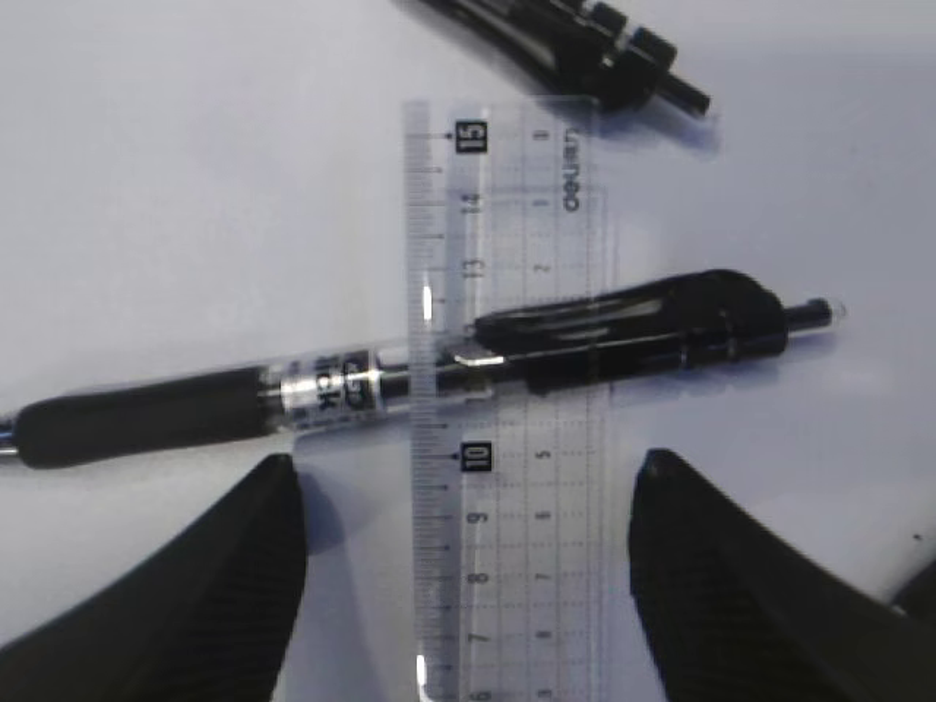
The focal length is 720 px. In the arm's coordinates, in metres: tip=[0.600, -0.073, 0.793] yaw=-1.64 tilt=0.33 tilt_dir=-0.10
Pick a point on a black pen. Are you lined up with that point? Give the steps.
Black pen: pixel (177, 411)
Going straight down, the gripper lands at: (463, 468)
Error right in the image ≈ -0.046 m
Error up in the image ≈ 0.012 m
Image right, in the arm's axes = (cos(yaw), sin(yaw)) = (cos(-1.64), sin(-1.64)) = (-0.069, -0.998)
Image up, in the arm's axes = (-sin(yaw), cos(yaw)) = (0.998, -0.069)
Move = error right × image right + error up × image up = -0.046 × (-0.069, -0.998) + 0.012 × (0.998, -0.069) = (0.015, 0.045) m
New position = tip + move = (0.600, -0.073) + (0.015, 0.045) = (0.615, -0.028) m
Distance to move = √(0.015² + 0.045²) = 0.047 m
Lined up (within 0.02 m)? 0.047 ≥ 0.02, so no
